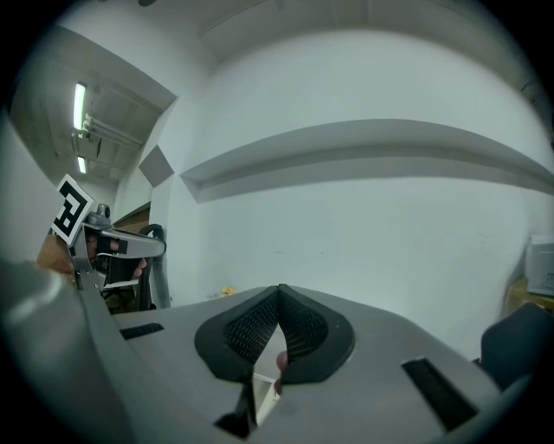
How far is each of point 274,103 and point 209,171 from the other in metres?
0.483

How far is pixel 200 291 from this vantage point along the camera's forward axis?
0.710m

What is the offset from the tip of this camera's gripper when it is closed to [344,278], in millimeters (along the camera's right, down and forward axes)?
(256, 161, 330)

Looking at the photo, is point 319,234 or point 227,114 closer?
point 319,234

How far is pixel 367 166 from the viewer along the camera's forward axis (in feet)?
1.445

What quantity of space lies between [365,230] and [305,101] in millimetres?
543

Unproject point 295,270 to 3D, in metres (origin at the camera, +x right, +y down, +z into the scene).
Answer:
(0.074, 0.197, 0.510)

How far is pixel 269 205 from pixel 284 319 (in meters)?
0.514

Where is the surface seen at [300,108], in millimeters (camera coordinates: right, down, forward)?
(88, -423, 399)

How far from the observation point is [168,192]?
0.637m

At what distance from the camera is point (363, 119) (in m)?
0.315

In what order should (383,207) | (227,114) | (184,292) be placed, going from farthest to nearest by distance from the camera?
(184,292), (227,114), (383,207)

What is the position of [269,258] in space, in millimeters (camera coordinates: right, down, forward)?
(-34, 162, 557)

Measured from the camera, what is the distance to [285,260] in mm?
530

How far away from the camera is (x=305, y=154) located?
54.0 cm

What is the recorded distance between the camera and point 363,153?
1.468 feet

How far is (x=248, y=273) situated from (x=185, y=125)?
3.327 ft

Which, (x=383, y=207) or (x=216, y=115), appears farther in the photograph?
(x=216, y=115)

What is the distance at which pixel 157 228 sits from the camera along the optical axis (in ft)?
1.749

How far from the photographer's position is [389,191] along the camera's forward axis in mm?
403

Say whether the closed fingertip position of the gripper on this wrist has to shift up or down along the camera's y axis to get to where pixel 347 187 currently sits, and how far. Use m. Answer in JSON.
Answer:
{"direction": "up", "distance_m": 0.185}

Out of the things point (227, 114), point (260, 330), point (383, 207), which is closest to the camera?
point (260, 330)

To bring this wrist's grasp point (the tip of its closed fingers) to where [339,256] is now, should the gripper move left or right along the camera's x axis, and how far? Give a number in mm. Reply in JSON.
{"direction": "right", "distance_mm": 239}

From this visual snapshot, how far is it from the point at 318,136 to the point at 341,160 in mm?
139

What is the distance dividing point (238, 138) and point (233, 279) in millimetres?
666

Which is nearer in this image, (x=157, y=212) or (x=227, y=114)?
(x=227, y=114)

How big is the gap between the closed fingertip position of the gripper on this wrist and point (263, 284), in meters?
0.508
